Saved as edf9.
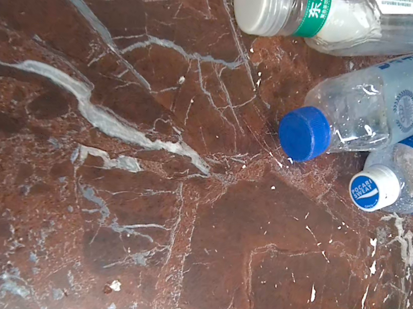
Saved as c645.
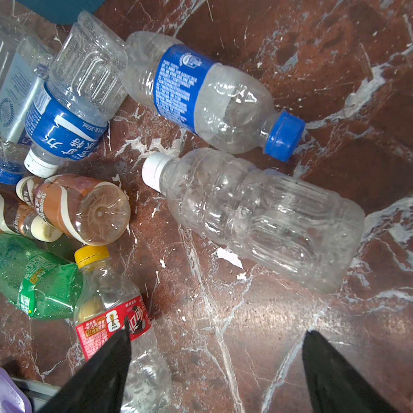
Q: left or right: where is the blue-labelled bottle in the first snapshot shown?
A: right
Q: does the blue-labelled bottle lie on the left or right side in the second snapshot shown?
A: left
